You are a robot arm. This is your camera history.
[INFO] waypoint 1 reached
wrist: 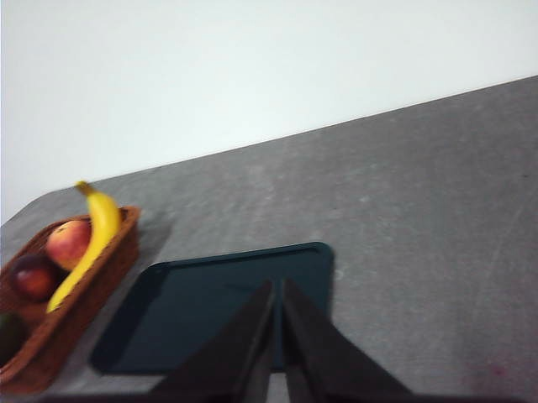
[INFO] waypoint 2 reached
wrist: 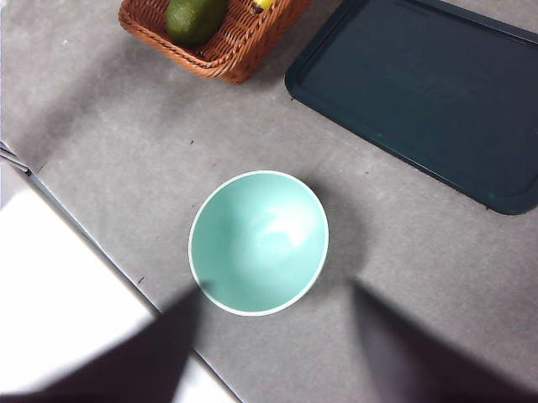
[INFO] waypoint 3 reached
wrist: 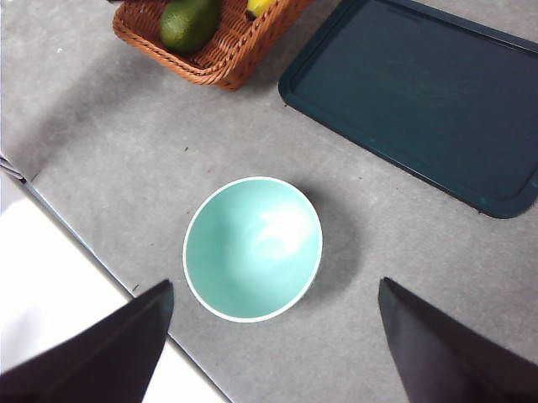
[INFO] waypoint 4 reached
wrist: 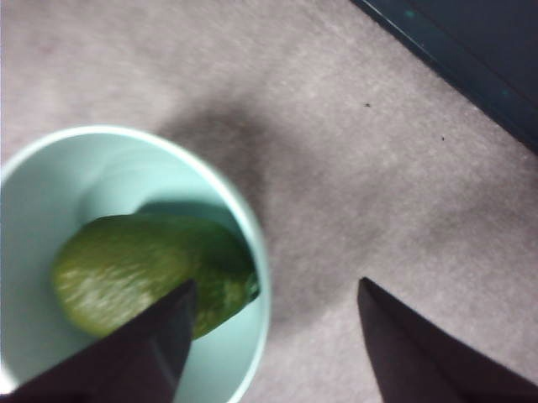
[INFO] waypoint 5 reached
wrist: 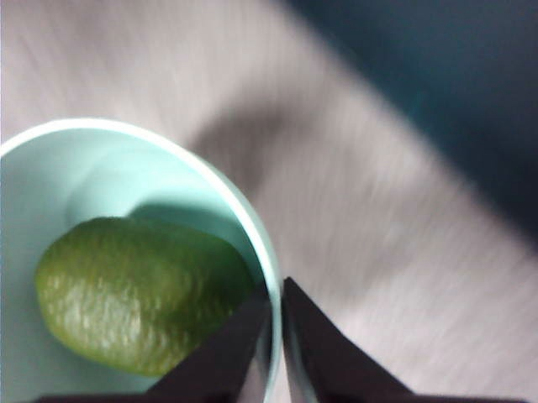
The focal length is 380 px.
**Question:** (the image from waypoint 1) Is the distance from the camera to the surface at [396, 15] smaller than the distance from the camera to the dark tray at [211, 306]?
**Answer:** No

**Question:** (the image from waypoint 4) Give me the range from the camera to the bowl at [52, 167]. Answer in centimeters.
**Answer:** 14.6

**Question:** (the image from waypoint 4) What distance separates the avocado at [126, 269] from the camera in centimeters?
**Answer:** 13.9

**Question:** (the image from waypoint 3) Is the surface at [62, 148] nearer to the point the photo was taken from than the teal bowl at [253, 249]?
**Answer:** No

